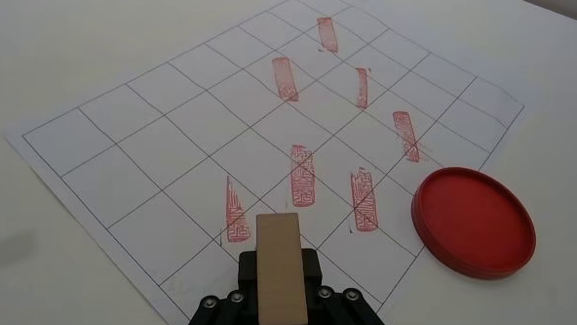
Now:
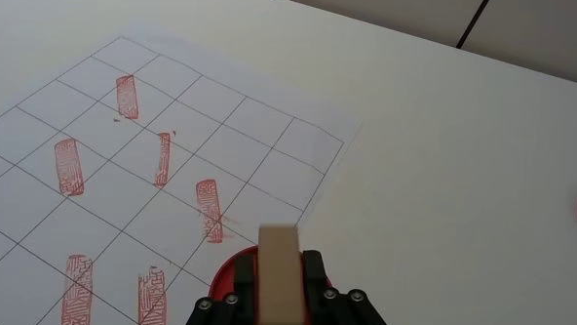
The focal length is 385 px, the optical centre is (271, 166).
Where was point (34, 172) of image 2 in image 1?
[257, 77]
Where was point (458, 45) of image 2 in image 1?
out of view
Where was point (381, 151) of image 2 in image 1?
[560, 120]
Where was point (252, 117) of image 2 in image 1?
[437, 70]
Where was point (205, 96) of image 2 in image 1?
[394, 45]
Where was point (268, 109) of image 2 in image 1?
[451, 66]
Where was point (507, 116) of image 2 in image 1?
out of view
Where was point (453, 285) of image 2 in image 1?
out of view
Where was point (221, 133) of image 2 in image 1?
[411, 77]
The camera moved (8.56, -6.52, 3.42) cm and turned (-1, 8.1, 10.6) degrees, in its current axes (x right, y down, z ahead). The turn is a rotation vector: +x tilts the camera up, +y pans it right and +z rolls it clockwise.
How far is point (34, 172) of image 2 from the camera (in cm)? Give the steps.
In image 1: (257, 77)
Lens distortion: small
Without the rotation = (257, 77) rotated by (1, -8.1, -10.6) degrees = (185, 78)
Shift in x = 185 - 34 = 151 px
Pixels from centre = 185 - 271 = -86 px
Depth = (focal length * move right - pixels from centre * move ahead) / shift = (385 * 8.56 - (-86) * 3.42) / 151 = (3295.6 - (-294.12)) / 151 = 3589.72 / 151 = 23.8 cm
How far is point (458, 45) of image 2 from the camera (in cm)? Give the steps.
In image 1: out of view, so can't triangulate
Depth ≈ 37.9 cm
